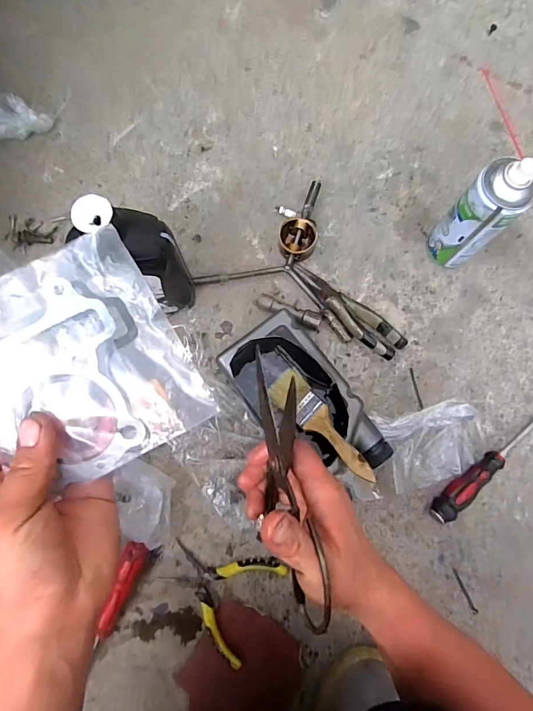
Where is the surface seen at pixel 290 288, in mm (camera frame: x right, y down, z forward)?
(34, -94, 597)

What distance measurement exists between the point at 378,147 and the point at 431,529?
21.78 inches

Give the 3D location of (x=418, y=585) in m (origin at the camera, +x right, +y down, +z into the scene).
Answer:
(0.190, 0.288, 0.516)

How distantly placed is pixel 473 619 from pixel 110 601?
0.45 meters

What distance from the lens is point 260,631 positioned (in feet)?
1.68

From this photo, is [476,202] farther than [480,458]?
No

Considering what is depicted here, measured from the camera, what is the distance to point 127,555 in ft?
1.65

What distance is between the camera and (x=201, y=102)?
651 mm

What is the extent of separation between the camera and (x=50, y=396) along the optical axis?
0.27 meters

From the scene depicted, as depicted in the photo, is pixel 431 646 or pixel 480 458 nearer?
pixel 431 646

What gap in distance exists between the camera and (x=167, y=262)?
0.45 m

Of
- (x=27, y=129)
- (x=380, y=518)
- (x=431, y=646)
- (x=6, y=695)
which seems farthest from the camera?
(x=27, y=129)

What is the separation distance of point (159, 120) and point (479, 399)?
2.039 feet

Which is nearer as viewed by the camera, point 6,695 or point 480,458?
point 6,695

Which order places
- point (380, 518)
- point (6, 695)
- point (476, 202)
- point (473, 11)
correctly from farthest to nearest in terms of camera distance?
1. point (473, 11)
2. point (380, 518)
3. point (476, 202)
4. point (6, 695)

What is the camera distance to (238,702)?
1.625ft

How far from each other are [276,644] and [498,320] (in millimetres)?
521

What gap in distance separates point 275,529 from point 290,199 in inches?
19.78

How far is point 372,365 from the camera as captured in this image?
1.893 ft

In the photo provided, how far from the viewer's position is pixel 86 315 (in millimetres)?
257

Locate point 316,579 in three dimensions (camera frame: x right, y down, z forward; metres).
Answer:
(0.032, 0.146, 0.269)

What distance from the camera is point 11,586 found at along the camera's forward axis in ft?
0.72

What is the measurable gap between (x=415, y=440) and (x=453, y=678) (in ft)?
0.95
